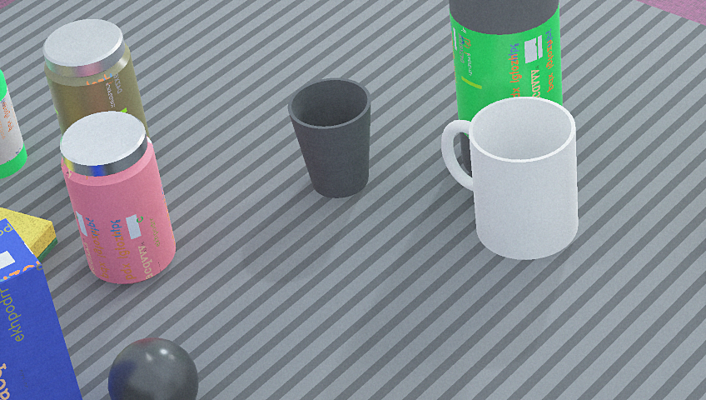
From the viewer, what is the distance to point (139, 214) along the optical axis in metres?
1.338

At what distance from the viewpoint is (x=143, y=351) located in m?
1.227

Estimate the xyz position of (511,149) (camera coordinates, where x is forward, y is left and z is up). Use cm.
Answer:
(138.5, -13.0, 4.1)

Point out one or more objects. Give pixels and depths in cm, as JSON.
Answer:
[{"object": "cup", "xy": [336, 145], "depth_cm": 139.4}, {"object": "jar", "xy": [117, 197], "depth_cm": 132.0}]

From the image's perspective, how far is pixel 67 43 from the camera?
4.622 ft

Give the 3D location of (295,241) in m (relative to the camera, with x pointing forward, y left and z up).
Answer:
(1.404, 0.047, -0.034)

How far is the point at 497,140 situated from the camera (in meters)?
1.374

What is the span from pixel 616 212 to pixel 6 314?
51.2 cm

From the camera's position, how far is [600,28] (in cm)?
158.9

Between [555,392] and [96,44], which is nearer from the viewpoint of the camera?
[555,392]

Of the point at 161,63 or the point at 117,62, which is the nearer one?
the point at 117,62

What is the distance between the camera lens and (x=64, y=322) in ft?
4.454

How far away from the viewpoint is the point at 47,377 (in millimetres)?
1215

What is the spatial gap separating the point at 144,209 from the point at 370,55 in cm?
34.5

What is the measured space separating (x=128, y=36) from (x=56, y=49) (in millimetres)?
264

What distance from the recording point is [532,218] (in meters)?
1.328

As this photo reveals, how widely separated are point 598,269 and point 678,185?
122mm
